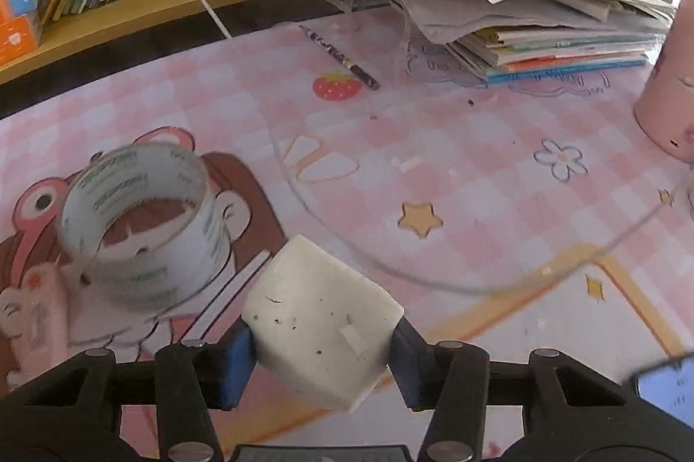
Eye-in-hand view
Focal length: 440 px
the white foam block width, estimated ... 0.05 m
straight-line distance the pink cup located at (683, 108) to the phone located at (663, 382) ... 0.23 m
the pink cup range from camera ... 0.26 m
